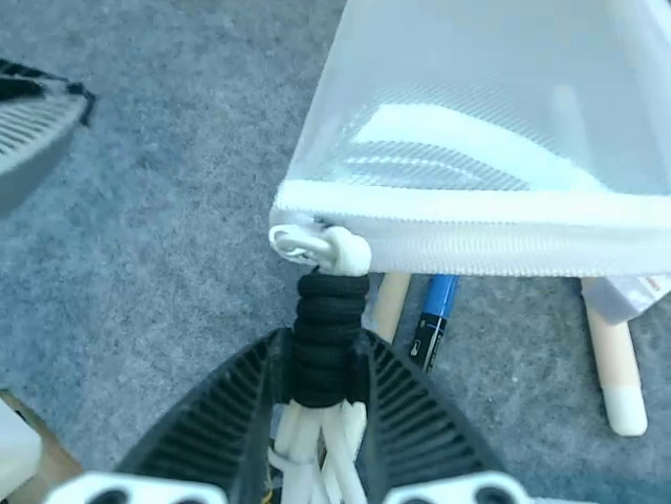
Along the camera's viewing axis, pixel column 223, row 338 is 20.1 cm out.
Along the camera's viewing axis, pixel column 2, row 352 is 21.9 cm out.
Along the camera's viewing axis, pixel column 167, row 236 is 22.7 cm out.
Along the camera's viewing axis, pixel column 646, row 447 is 15.6 cm out.
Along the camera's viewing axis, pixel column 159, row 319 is 21.0 cm out.
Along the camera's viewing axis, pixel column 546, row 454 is 16.1 cm out.
